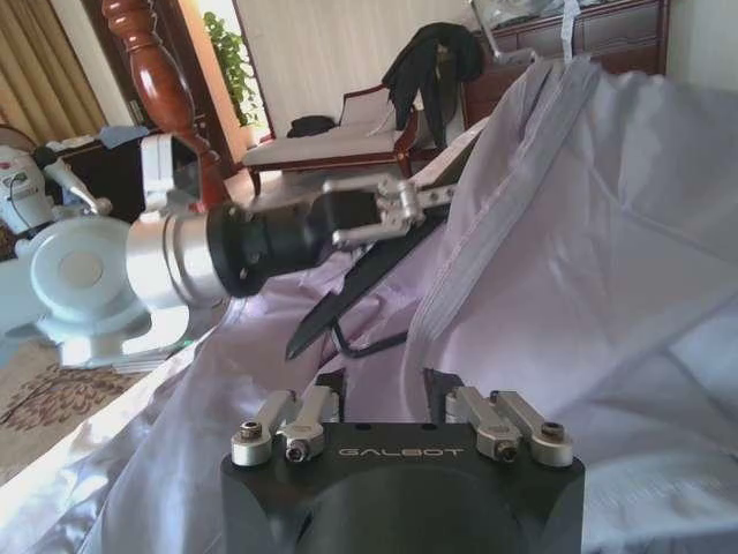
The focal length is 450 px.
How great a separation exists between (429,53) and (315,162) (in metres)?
1.260

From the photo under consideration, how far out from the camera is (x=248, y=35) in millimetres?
4167

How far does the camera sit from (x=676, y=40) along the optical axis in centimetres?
272.5

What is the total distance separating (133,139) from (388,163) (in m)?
1.730

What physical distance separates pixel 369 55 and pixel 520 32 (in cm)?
140.8

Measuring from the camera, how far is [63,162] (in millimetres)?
2544

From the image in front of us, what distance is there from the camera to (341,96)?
158.11 inches

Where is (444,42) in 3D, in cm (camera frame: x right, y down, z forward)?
(49.4, -146.1, 275.2)

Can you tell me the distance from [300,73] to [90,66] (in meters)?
2.090

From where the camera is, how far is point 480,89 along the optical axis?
9.750ft

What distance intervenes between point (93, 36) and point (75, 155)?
2.271 m

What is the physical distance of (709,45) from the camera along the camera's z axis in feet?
8.728

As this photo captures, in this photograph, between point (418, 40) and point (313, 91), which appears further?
point (313, 91)

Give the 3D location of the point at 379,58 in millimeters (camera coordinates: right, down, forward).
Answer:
(130, -1815, 3675)

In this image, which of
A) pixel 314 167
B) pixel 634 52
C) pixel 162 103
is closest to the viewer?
pixel 162 103

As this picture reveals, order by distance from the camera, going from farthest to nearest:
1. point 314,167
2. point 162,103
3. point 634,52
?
1. point 314,167
2. point 634,52
3. point 162,103

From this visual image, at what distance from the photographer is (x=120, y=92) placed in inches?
168.99

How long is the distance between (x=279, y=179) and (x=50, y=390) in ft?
9.960

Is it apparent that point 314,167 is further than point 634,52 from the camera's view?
Yes

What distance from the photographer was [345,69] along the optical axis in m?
3.871

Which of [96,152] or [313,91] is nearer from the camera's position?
[96,152]

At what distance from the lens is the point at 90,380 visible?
1854mm

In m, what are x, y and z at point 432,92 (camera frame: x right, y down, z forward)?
(0.424, -1.151, 2.766)
